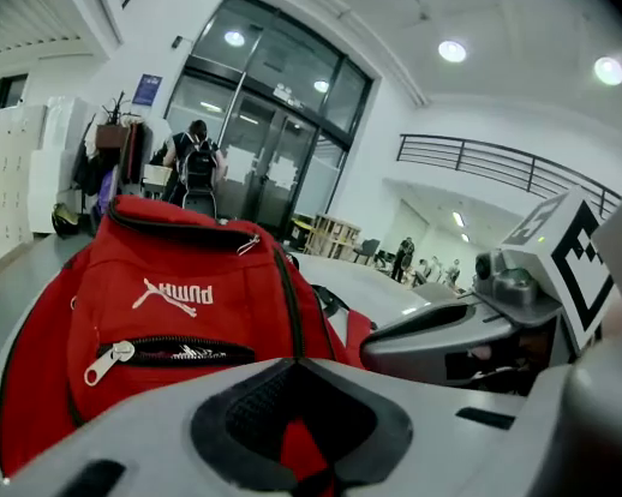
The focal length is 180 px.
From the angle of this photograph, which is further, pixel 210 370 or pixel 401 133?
pixel 401 133

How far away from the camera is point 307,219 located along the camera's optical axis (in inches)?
158.25

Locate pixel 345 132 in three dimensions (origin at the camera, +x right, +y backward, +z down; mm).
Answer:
(778, -3709, -2554)

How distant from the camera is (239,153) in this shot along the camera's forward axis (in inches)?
109.59

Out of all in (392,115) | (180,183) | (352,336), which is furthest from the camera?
(392,115)

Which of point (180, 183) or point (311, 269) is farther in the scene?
point (180, 183)

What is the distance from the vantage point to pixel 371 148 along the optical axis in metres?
3.892

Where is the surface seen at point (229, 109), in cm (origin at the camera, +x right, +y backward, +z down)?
(-122.2, -240.0, -226.0)

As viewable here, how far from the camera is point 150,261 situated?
15.5 cm

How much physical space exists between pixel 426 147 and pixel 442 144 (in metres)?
0.380

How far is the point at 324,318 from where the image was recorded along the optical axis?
0.774 ft

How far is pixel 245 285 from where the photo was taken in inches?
7.70

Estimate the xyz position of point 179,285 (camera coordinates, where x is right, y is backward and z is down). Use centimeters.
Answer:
(-13.8, -15.9, 3.6)

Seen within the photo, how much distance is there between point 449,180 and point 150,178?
5.022 meters

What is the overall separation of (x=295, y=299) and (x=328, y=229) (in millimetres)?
2499

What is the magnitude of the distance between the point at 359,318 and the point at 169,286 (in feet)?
1.122

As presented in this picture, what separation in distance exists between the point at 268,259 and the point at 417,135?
5.391 meters

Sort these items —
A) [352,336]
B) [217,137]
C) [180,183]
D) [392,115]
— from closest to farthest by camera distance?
1. [352,336]
2. [180,183]
3. [217,137]
4. [392,115]

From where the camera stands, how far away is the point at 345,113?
3651mm

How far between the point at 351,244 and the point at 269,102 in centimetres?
281.1

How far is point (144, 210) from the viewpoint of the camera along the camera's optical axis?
162 mm

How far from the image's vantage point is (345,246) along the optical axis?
9.350 ft

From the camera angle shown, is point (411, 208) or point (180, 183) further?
point (411, 208)
